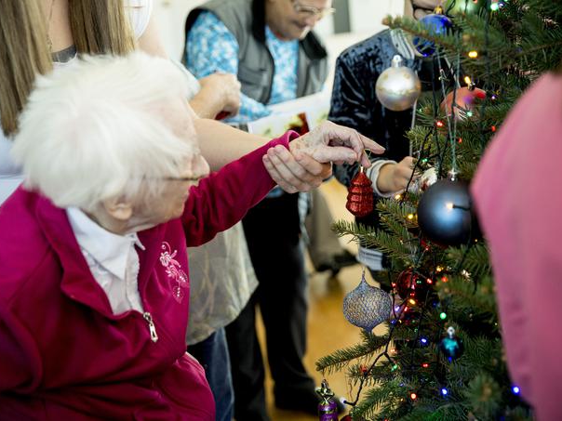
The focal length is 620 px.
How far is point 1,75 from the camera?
1016mm

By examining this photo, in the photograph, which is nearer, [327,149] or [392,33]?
[327,149]

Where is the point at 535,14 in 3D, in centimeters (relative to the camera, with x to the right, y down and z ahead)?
(35, -27, 85)

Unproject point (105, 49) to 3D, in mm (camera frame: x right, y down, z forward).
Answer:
(-332, -304, 1160)

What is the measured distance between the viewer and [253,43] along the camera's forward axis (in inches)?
79.7

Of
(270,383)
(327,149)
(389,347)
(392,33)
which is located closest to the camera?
(327,149)

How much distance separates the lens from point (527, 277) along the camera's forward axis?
1.74 ft

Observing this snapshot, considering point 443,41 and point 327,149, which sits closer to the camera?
point 443,41

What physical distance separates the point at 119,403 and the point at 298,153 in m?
0.51

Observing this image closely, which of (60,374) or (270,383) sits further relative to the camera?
(270,383)

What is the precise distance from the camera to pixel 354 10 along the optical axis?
15.7 ft

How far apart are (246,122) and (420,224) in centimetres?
109

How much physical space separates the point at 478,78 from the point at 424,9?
20.6 inches

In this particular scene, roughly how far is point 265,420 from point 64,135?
58.2 inches

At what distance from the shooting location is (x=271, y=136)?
1.86 m

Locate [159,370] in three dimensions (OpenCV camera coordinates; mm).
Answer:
(-202, 266, 1020)

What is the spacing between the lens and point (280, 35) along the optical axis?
6.82 ft

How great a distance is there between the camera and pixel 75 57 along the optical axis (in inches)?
45.0

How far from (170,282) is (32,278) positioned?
26 cm

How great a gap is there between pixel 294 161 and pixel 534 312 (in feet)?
1.99

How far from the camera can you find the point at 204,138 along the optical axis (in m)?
1.24

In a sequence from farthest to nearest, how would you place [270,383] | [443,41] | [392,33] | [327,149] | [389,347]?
1. [270,383]
2. [392,33]
3. [389,347]
4. [327,149]
5. [443,41]

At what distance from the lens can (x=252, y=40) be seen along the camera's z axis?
6.63ft
